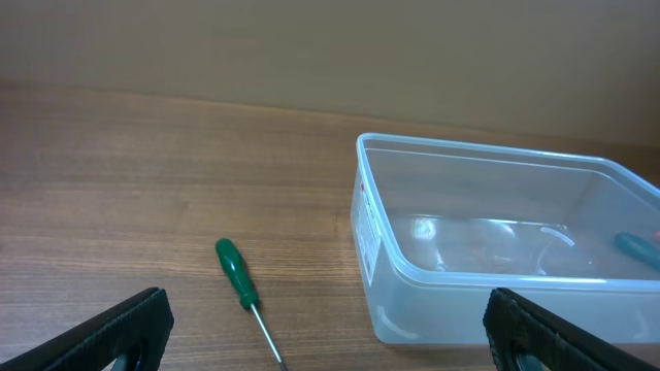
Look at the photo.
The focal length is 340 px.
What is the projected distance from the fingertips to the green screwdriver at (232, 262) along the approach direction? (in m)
Roughly 0.158 meters.
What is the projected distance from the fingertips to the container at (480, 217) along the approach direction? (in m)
Roughly 0.275 meters.
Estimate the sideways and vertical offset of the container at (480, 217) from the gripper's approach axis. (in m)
Right: 0.179 meters, then down: 0.139 meters.
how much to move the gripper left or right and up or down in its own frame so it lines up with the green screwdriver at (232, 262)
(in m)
Left: 0.085 meters, then down: 0.112 meters.
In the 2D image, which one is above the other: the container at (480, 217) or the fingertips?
The container at (480, 217).
